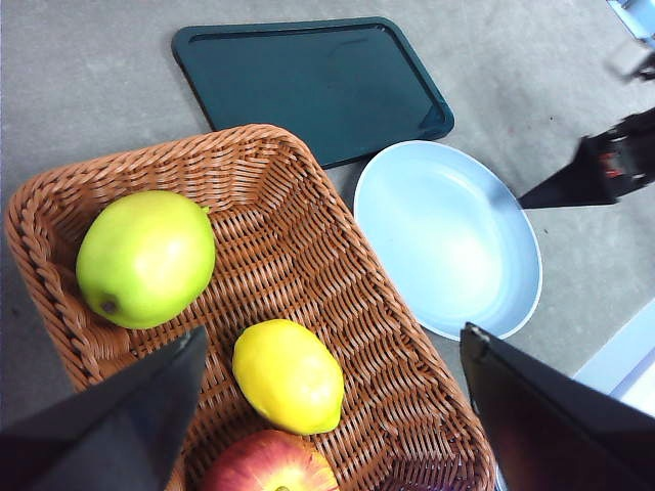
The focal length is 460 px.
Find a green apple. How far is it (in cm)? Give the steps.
Pixel: (146, 258)
Edges: (115, 324), (178, 193)
Span in pixels = sqrt((178 - 115)^2 + (324 - 193)^2) = 145 px
Real span ≈ 8.2 cm
Distance = focal length * real span / span in pixels = 460 * 8.2 / 145 = 26.0 cm
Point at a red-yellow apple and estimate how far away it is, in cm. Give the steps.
Pixel: (269, 465)
Edges: (215, 460), (326, 460)
Span in pixels = 326 - 215 = 111 px
Real span ≈ 6.3 cm
Distance = focal length * real span / span in pixels = 460 * 6.3 / 111 = 26.1 cm
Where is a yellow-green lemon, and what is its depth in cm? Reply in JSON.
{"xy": [287, 375], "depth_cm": 26.6}
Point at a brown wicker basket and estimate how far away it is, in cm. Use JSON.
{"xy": [337, 298], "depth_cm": 34.4}
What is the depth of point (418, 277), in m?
0.42
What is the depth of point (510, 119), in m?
0.57
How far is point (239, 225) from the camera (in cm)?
35.6
